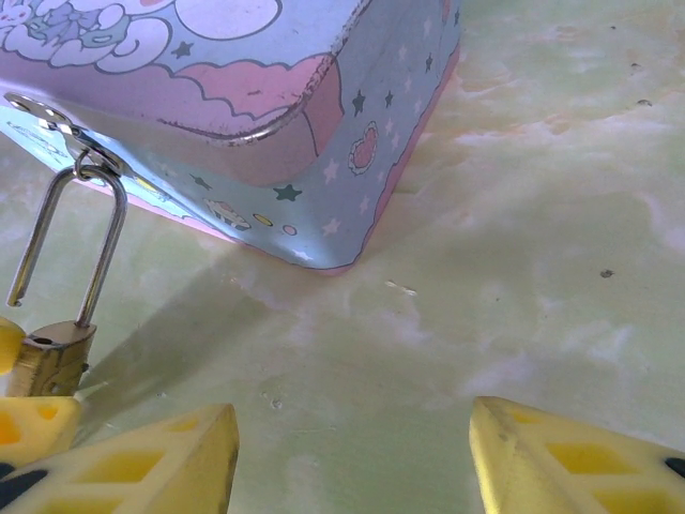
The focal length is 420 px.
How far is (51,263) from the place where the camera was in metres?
0.179

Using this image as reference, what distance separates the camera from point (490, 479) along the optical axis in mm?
83

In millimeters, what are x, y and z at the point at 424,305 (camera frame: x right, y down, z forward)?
(26, 16, 136)

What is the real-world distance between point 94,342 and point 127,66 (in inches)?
4.15

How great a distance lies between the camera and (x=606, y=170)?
0.143 m

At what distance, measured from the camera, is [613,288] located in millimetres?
125

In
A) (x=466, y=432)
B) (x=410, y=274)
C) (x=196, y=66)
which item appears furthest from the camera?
(x=410, y=274)

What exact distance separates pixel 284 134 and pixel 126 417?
0.115m

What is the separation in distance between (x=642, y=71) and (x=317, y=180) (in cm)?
14.1

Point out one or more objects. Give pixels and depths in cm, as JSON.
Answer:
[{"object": "tin", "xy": [214, 65], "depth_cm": 9.4}]

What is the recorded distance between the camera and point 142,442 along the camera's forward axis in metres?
0.069

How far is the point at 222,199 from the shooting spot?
12.2 cm

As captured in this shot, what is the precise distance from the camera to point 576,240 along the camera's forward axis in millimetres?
134

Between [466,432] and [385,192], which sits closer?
[466,432]

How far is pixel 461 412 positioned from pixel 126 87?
0.403 ft

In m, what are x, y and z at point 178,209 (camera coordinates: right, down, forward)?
(-0.063, -0.018, 0.157)

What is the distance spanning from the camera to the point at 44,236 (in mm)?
137

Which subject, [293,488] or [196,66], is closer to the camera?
[196,66]
